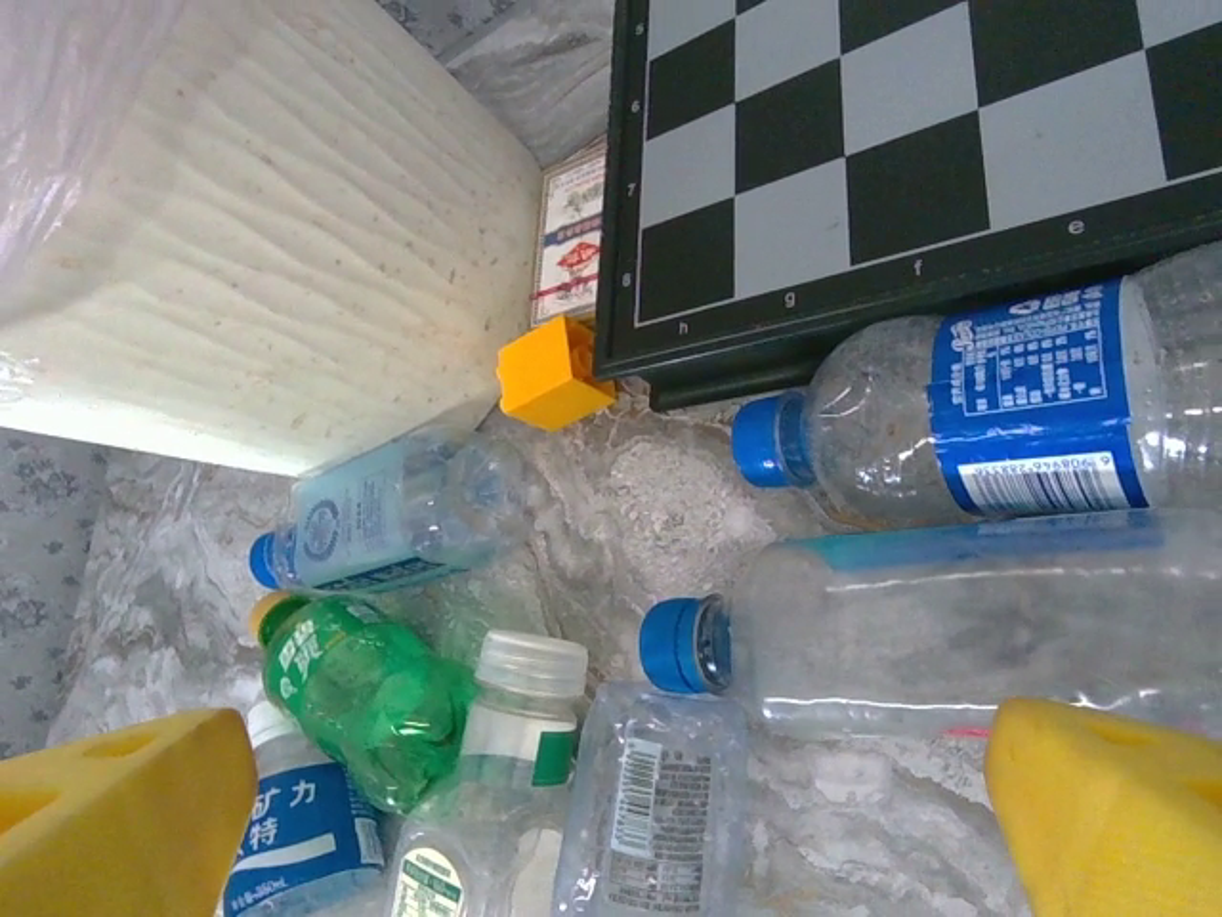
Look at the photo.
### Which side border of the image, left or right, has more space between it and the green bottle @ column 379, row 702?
Right

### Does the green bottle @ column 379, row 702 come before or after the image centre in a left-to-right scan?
Before

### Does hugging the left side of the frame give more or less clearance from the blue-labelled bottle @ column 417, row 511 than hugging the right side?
Less

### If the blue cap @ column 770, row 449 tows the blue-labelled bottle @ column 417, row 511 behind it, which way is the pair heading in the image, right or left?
Right

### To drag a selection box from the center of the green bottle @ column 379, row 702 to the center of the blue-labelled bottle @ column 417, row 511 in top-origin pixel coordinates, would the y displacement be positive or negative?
Negative

